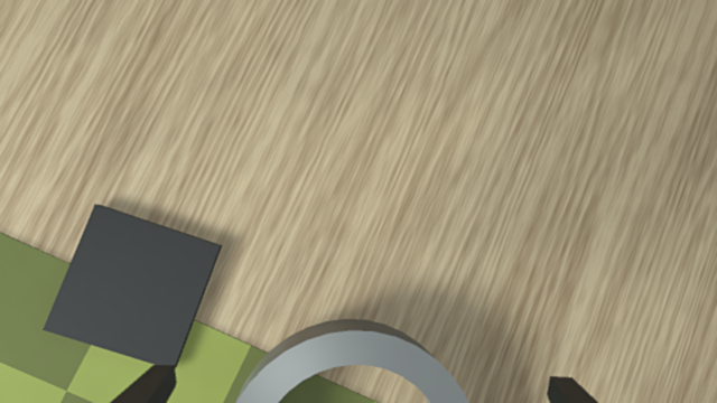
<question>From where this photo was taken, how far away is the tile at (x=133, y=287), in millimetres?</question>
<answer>179 millimetres</answer>
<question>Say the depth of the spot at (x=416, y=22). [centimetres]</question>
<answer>20.7 centimetres</answer>
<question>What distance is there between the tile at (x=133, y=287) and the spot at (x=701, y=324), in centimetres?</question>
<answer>26.4 centimetres</answer>
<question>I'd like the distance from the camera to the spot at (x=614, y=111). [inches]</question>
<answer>8.5 inches</answer>
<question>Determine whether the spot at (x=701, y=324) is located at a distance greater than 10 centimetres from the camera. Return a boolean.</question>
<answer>true</answer>
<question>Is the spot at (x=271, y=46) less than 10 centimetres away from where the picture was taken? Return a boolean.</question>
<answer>false</answer>
